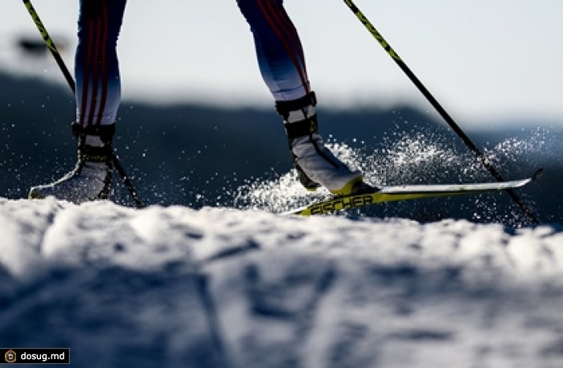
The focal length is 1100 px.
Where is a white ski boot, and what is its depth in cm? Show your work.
Location: (315, 150)
Opposite edges: (284, 101), (343, 194)
Apparent size = √((343 - 284)² + (194 - 101)²) = 110 px
True size ≈ 28.8 cm
Distance = focal length · true size / apparent size = 1100 · 28.8 / 110 = 288.0 cm
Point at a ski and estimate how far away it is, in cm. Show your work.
Location: (406, 195)
Opposite edges: (283, 212), (539, 176)
Apparent size = √((539 - 283)² + (212 - 176)²) = 259 px
True size ≈ 71.3 cm
Distance = focal length · true size / apparent size = 1100 · 71.3 / 259 = 302.8 cm
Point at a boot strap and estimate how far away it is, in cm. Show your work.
Location: (94, 132)
Opposite edges: (72, 129), (114, 133)
Apparent size = √((114 - 72)² + (133 - 129)²) = 42 px
True size ≈ 10.7 cm
Distance = focal length · true size / apparent size = 1100 · 10.7 / 42 = 280.2 cm
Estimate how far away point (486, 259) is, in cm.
170.0
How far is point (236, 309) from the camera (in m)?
1.585
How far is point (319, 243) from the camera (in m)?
1.729
